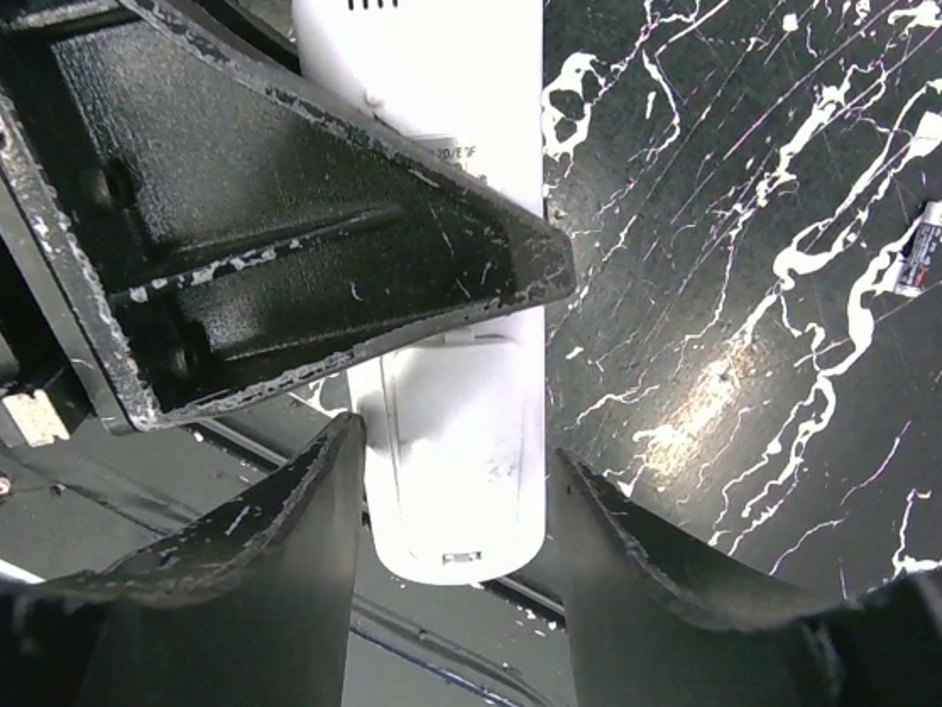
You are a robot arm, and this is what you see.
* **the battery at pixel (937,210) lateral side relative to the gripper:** right
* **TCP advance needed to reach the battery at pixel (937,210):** 16.3 cm
